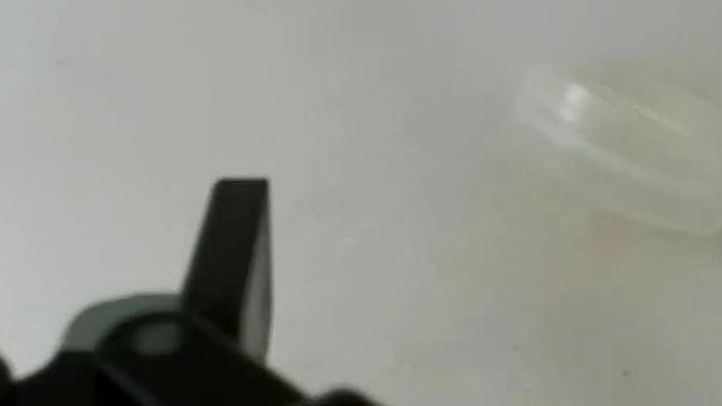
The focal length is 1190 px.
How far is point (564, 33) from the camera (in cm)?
23.9
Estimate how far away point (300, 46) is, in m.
0.241
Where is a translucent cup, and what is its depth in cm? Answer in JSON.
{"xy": [645, 151], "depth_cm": 24.4}
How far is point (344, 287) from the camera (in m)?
0.252
